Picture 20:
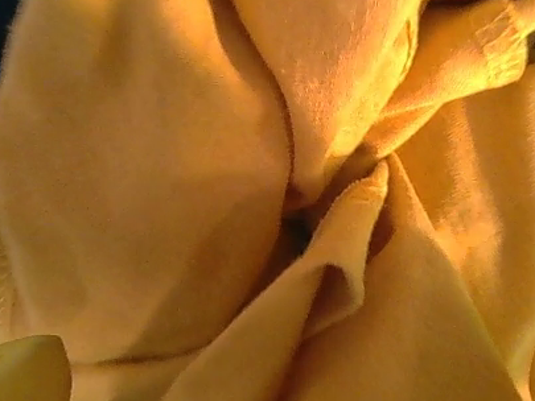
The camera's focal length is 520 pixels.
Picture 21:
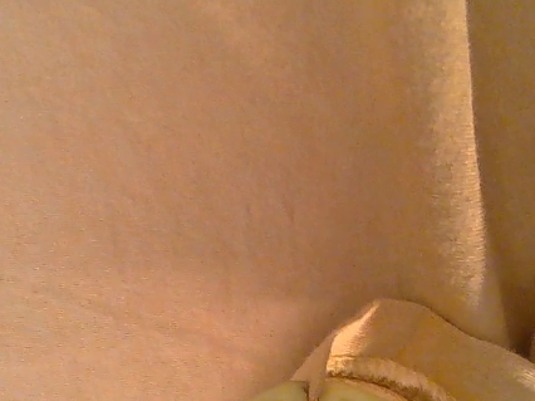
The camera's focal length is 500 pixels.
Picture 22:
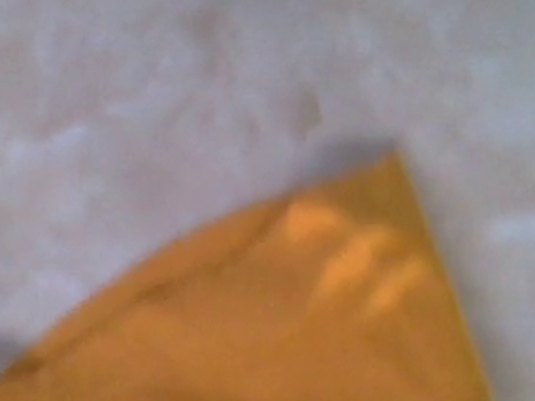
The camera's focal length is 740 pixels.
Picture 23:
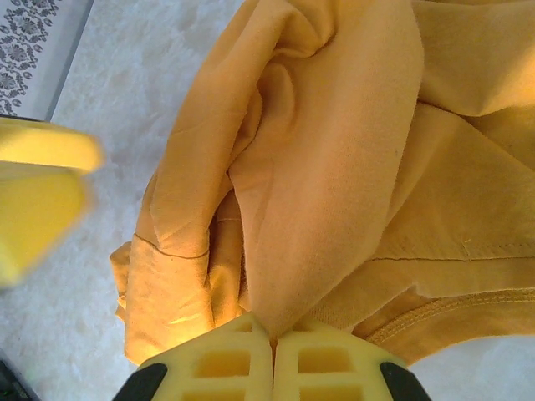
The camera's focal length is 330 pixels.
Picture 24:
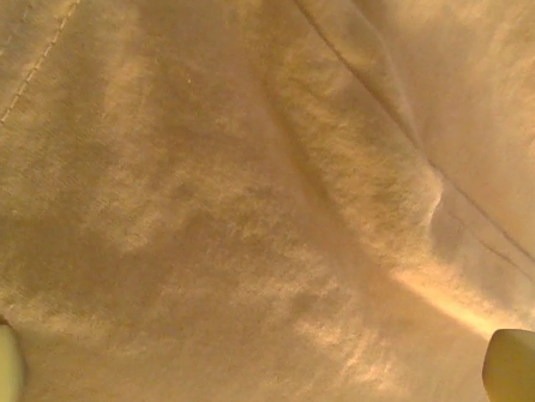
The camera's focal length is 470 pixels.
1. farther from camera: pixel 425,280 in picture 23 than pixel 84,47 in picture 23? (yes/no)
no
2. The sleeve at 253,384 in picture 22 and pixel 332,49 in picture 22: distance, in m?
0.107m
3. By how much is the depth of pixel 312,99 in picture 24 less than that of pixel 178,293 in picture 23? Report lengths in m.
0.061m
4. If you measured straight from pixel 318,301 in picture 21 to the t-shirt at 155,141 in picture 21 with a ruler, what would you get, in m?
0.053m
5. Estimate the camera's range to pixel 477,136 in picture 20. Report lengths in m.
0.110m
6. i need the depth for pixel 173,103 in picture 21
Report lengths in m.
0.115m
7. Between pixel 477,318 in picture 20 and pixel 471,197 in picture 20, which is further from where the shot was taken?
pixel 471,197 in picture 20
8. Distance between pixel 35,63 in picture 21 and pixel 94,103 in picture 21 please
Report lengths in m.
0.017m
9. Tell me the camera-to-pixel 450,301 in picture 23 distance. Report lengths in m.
0.168m
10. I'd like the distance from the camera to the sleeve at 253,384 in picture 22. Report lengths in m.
0.224m
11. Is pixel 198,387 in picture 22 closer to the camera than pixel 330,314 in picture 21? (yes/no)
no
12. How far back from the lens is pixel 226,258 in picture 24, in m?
0.114m
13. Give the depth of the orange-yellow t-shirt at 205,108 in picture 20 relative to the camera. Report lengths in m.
0.083m
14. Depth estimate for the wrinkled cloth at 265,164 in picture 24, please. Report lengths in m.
0.116m
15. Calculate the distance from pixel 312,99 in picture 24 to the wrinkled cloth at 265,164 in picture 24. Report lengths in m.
0.021m
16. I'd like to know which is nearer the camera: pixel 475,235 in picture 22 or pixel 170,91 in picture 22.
pixel 475,235 in picture 22
